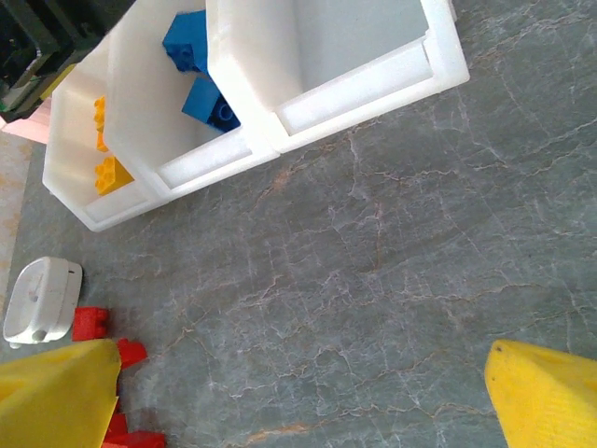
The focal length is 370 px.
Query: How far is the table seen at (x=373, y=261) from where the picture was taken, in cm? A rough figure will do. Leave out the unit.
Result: 22
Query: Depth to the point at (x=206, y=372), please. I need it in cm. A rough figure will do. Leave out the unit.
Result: 28
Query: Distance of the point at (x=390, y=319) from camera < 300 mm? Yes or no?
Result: Yes
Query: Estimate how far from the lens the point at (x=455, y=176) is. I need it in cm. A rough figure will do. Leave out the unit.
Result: 20
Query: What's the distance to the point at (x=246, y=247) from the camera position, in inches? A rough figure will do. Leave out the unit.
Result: 11
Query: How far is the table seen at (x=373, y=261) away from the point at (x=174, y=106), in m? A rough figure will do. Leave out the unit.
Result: 0.23
